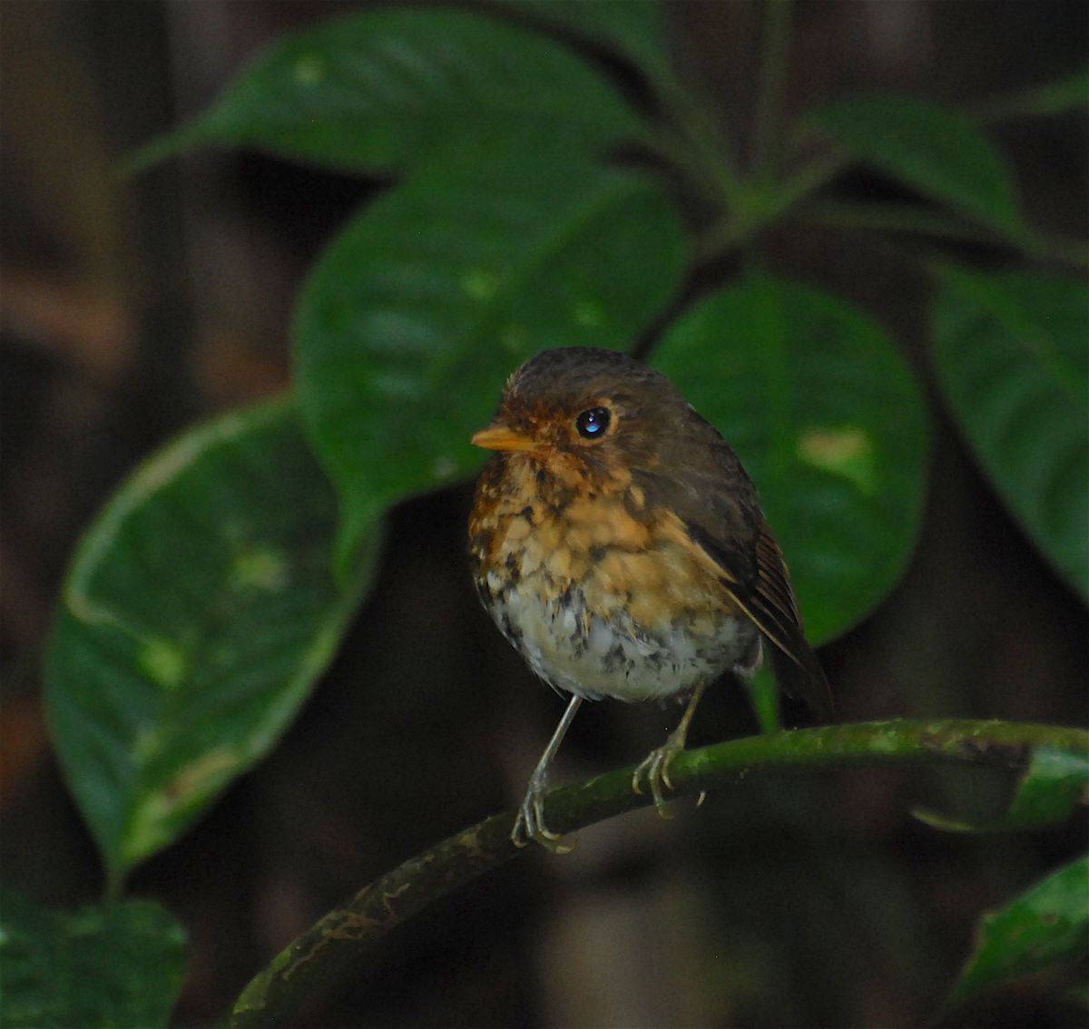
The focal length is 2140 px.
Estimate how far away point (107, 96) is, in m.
0.670
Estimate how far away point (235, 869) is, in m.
0.624
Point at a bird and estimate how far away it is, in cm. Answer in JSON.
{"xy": [625, 551], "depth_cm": 33.4}
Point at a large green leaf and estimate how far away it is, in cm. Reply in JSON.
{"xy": [192, 626], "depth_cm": 47.0}
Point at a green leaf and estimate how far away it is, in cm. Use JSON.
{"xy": [404, 92], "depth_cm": 52.5}
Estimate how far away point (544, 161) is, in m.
0.491
